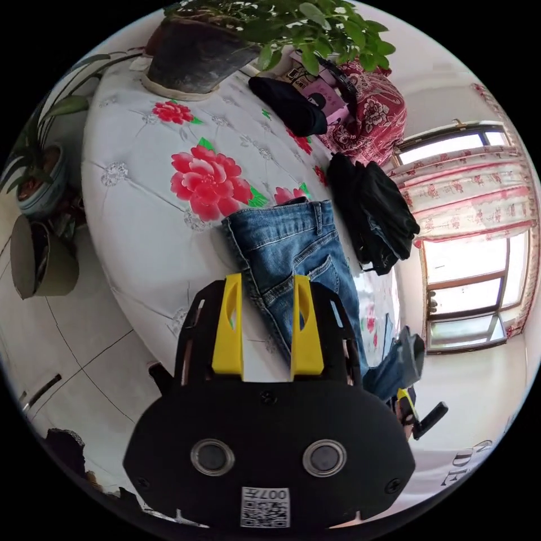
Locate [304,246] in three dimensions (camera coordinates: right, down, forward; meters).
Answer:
(0.055, -0.049, 0.266)

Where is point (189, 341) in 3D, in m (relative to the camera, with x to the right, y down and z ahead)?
(-0.042, 0.034, 0.069)

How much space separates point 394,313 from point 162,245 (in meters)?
1.875

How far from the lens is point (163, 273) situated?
14.7 cm

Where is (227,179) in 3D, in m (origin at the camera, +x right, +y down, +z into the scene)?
(-0.072, -0.155, 0.224)

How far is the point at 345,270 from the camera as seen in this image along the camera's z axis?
14.06 inches

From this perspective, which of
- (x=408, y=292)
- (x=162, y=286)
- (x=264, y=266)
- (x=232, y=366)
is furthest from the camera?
(x=408, y=292)

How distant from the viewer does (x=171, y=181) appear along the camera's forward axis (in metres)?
0.159

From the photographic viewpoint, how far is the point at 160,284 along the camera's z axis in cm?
14.4

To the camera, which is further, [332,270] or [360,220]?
[360,220]

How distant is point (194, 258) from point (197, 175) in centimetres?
12.5

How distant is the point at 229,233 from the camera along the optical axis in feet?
0.632

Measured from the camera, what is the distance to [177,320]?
0.150m

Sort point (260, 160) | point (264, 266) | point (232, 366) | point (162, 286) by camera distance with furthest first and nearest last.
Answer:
1. point (260, 160)
2. point (264, 266)
3. point (162, 286)
4. point (232, 366)

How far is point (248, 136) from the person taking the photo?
27.2 centimetres

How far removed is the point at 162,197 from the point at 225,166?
12.9 cm

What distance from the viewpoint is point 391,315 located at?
112.9cm

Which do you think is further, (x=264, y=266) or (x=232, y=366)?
(x=264, y=266)

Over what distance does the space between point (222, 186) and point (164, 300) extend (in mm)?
182

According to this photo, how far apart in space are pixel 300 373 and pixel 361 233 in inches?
22.69

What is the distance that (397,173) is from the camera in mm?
1173

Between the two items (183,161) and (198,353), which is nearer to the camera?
(198,353)

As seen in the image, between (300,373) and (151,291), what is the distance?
16.0 centimetres
